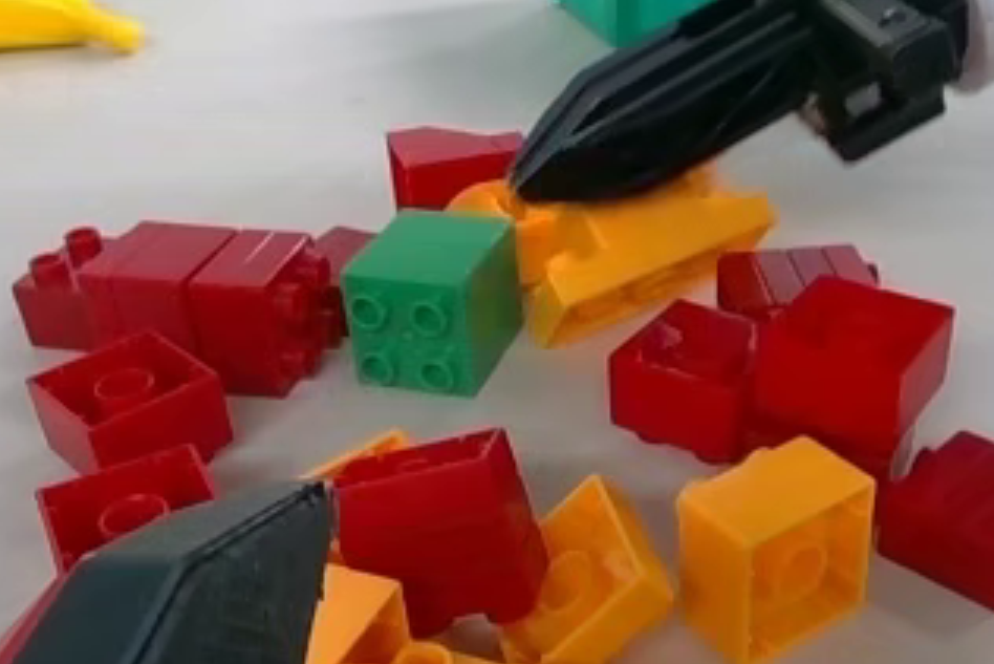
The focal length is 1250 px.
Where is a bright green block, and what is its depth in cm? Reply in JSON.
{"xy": [429, 300], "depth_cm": 28.2}
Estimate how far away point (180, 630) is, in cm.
7.2
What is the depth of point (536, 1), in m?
0.561
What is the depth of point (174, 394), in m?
0.259
